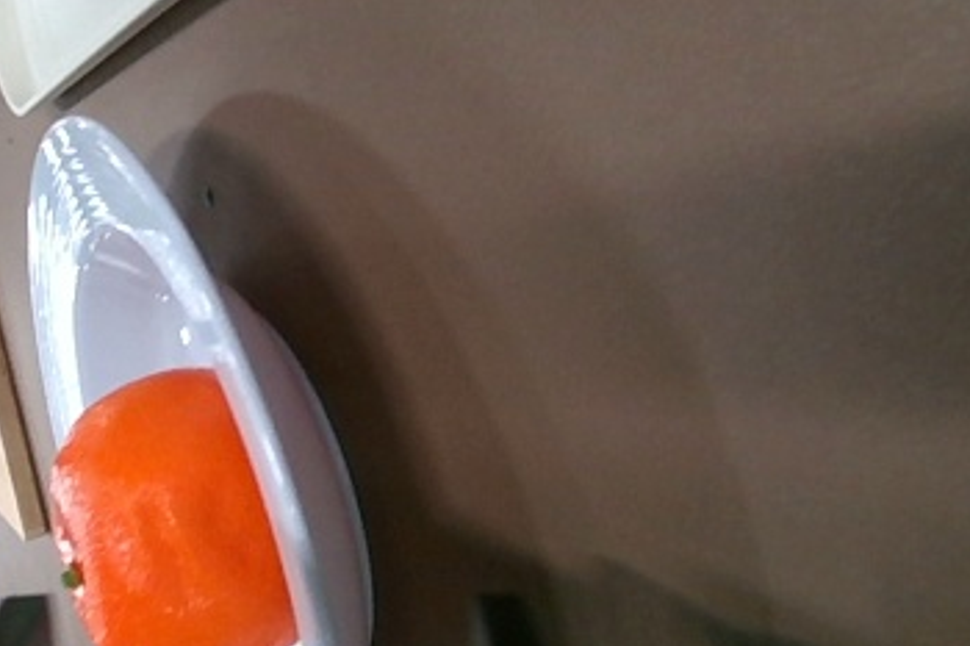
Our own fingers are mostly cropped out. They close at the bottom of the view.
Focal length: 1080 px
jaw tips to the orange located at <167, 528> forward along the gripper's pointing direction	2.4in
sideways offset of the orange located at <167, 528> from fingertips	Left 0.9in
